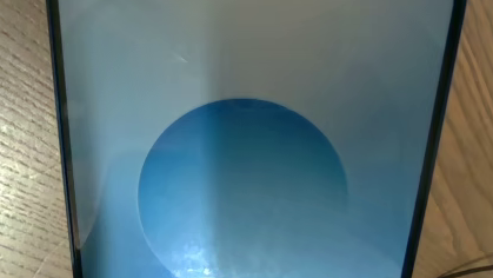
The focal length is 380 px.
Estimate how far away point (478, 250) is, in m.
0.364
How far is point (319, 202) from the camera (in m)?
0.080
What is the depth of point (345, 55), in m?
0.071
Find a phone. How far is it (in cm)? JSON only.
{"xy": [252, 79], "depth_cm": 7.3}
